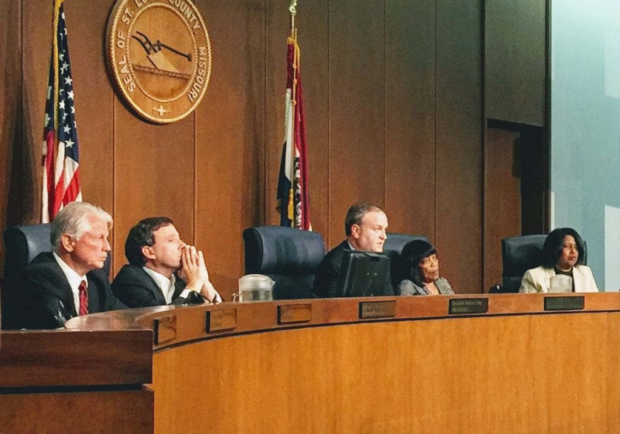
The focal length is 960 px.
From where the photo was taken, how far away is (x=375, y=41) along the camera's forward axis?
657 cm

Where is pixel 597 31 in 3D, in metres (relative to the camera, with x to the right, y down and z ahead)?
(2.38, -1.54, 7.96)

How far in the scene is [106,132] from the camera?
5.05 m

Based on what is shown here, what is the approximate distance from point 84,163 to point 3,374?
12.1ft

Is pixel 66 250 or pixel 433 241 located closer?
pixel 66 250

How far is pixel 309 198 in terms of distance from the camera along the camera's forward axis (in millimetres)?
6023

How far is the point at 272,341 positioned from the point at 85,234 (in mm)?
719

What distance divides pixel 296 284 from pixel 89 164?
1381 millimetres

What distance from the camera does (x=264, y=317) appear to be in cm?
282

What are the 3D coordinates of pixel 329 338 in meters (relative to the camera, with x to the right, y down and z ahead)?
(0.06, 0.40, 3.14)

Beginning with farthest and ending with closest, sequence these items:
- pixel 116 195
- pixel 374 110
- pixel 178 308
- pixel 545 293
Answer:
1. pixel 374 110
2. pixel 116 195
3. pixel 545 293
4. pixel 178 308

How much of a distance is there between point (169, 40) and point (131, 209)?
38.2 inches

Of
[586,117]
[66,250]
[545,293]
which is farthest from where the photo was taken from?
[586,117]

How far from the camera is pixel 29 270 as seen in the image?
272cm

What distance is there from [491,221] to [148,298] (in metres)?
4.58

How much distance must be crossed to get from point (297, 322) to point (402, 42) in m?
4.13

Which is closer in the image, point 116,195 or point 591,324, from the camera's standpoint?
point 591,324

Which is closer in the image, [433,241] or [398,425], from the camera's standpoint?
[398,425]

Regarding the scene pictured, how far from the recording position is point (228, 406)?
2.53 metres

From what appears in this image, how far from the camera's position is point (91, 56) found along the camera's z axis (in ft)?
16.4

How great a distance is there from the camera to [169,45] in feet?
17.5

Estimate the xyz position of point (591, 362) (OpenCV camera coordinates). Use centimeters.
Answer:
(116, 60, 397)

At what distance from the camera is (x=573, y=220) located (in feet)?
25.8
